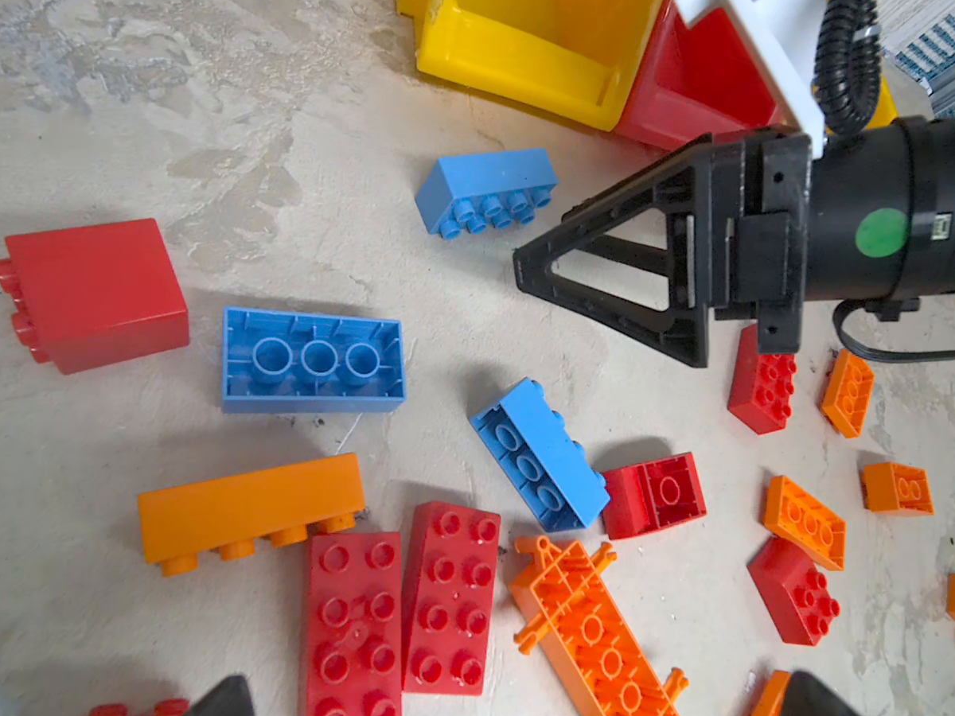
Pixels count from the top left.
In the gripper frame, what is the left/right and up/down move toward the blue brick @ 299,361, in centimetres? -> left by 8.1 cm, up by 0.9 cm
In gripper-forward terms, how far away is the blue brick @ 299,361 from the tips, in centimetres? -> 11.8 cm
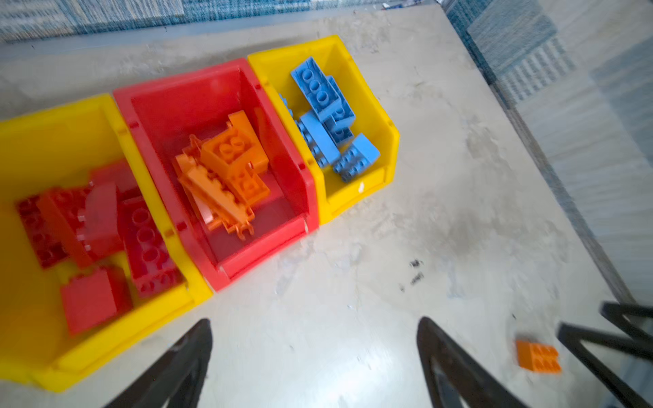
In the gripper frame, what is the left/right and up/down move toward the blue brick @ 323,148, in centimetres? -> right by 0.9 cm, up by 1.4 cm
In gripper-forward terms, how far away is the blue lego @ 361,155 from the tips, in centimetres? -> 18.6 cm
